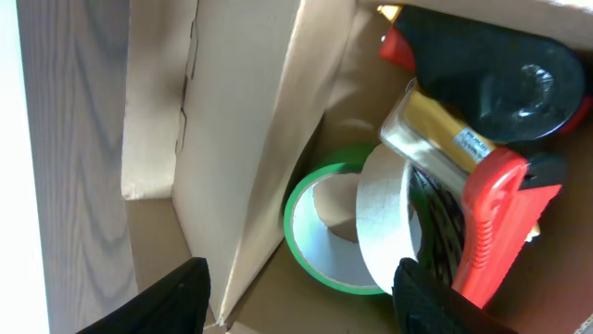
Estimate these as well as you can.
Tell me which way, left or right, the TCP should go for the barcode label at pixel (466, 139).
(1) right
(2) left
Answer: (1)
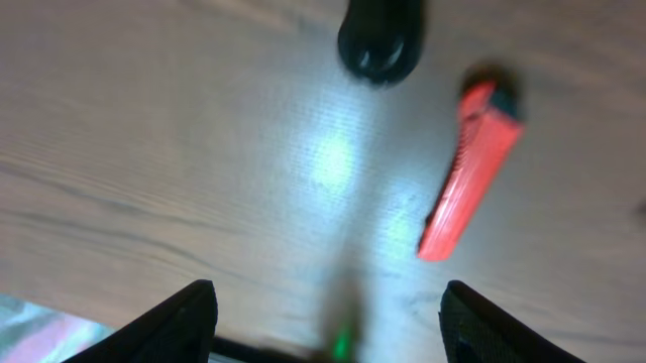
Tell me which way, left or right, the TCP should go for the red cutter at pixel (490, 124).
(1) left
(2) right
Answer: (2)
